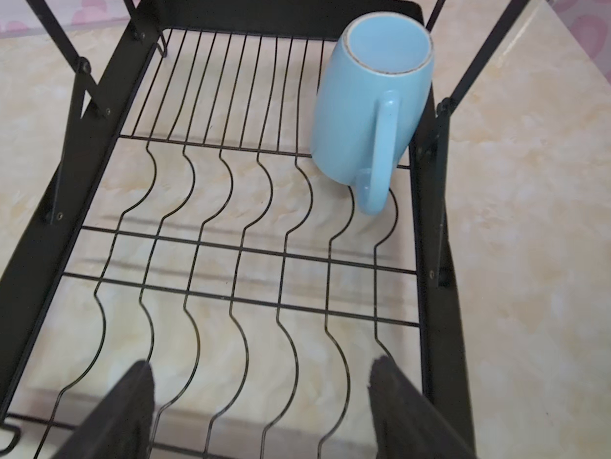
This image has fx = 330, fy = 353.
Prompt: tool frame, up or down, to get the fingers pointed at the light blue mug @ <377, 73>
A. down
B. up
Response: B. up

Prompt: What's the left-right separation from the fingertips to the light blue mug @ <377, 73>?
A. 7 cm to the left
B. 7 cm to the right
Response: B. 7 cm to the right

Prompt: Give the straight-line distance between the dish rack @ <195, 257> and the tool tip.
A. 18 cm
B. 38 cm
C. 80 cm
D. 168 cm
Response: A. 18 cm

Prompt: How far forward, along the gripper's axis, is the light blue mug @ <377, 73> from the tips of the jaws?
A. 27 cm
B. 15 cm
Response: B. 15 cm

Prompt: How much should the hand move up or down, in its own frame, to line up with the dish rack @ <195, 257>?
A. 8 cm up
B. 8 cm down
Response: B. 8 cm down

